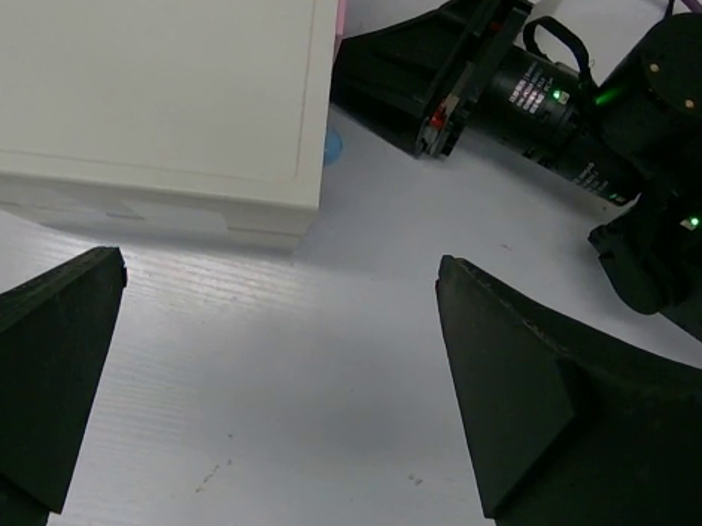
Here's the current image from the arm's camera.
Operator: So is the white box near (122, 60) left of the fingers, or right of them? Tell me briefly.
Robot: My answer: left.
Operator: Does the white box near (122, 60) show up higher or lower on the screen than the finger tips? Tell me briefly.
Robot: The white box near (122, 60) is higher in the picture.
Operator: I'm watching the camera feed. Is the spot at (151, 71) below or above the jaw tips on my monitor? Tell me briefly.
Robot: In the photo, the spot at (151, 71) is above the jaw tips.
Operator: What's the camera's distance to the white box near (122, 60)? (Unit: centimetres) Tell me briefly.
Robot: Roughly 22.0 centimetres from the viewpoint.
